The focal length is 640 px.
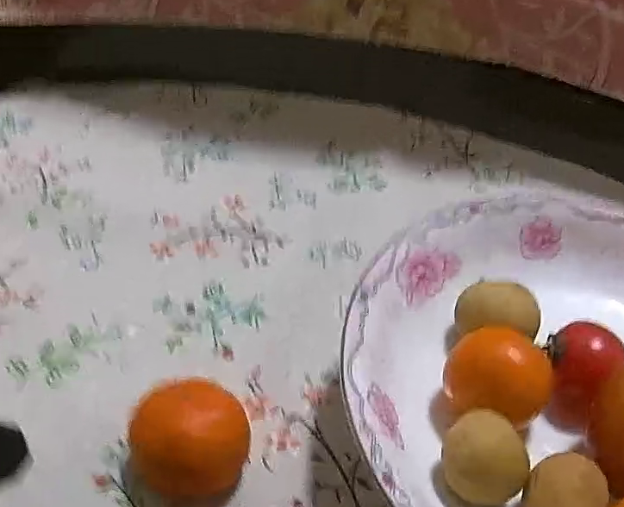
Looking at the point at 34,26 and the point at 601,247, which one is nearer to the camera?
the point at 601,247

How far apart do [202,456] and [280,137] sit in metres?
0.214

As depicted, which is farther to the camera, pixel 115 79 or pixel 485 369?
pixel 115 79

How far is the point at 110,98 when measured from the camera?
38.3 centimetres

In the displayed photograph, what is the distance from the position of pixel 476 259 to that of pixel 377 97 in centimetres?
14.6

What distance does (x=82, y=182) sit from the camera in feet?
1.019

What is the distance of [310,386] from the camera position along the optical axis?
214mm

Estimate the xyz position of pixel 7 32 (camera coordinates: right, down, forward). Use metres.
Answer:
(-0.201, -0.165, 0.396)

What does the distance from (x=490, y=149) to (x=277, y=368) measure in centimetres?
18.4

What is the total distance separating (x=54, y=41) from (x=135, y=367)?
0.279m

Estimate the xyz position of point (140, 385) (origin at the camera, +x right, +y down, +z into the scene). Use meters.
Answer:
(-0.058, 0.045, 0.211)

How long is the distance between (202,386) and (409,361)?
0.068 meters

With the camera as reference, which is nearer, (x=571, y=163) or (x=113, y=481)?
(x=113, y=481)

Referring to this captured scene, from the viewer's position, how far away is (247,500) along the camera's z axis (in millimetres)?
179

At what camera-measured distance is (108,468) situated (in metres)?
0.184

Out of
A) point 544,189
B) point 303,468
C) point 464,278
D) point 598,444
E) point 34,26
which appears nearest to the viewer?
point 598,444

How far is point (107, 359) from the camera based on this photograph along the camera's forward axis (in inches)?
8.66

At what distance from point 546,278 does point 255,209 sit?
5.15 inches

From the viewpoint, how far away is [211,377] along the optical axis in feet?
0.707

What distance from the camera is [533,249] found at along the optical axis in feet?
0.809

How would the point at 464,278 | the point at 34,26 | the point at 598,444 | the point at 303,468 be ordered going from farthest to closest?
the point at 34,26 > the point at 464,278 > the point at 303,468 > the point at 598,444

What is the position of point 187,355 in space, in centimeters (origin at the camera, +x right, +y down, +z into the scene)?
(-4.4, 3.6, 22.3)

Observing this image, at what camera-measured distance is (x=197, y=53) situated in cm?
37.3
